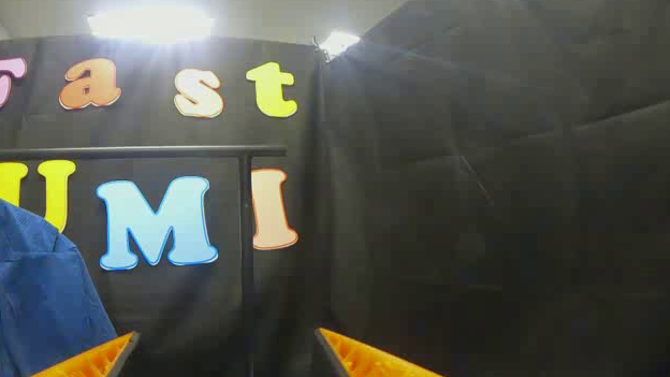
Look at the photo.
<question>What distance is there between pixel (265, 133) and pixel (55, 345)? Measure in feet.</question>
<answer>3.6 feet</answer>
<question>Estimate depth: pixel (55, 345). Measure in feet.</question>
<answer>1.2 feet</answer>
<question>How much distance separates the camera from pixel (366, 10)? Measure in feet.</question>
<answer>9.1 feet</answer>
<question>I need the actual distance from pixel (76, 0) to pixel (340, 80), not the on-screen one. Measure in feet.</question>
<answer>7.3 feet</answer>
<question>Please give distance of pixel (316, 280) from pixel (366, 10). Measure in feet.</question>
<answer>8.8 feet</answer>
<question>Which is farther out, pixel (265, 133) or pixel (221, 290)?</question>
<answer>pixel (265, 133)</answer>
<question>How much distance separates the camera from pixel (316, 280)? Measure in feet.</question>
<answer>4.3 feet</answer>
